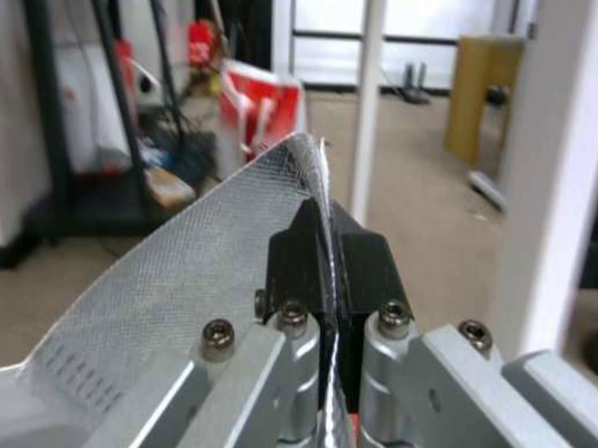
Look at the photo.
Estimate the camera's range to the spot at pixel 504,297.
30.4 cm
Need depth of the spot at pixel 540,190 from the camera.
26.5 cm
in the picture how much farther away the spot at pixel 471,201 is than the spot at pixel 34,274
50.7 cm
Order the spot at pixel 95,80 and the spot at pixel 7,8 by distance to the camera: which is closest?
The spot at pixel 7,8
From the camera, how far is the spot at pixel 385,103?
276.9 cm
